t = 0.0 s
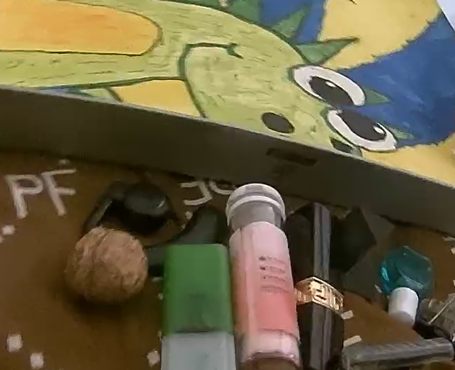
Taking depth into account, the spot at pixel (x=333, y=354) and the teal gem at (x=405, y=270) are nine centimetres apart.
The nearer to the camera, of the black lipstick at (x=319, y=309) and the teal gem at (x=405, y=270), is the black lipstick.
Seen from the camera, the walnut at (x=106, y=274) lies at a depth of eighteen centimetres.
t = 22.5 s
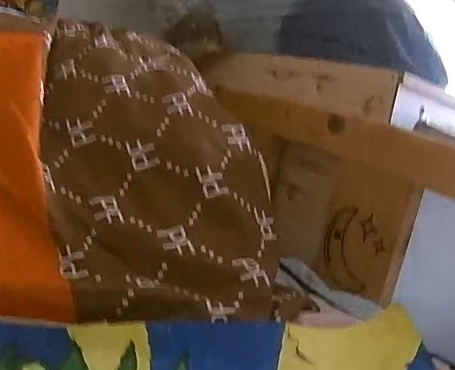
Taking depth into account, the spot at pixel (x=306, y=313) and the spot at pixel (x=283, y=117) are thirty-three centimetres apart.
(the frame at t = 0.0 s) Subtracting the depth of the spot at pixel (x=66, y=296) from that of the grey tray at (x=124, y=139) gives five centimetres.
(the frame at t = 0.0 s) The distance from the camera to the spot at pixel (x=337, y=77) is thirty-eight centimetres.
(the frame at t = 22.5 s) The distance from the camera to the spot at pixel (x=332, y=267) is sixty-three centimetres.
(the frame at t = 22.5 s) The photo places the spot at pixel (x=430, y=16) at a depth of one hundred sixty-one centimetres.
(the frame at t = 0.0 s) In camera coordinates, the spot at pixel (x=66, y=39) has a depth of thirty-one centimetres.
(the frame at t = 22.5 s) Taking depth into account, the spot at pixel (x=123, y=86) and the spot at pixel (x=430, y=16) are one hundred thirty-eight centimetres apart.
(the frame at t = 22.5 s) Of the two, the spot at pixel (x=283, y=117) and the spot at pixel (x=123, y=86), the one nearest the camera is the spot at pixel (x=123, y=86).
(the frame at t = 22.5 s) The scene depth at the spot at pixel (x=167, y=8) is ninety-four centimetres.
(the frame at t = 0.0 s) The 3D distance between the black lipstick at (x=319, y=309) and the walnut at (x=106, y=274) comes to eight centimetres.
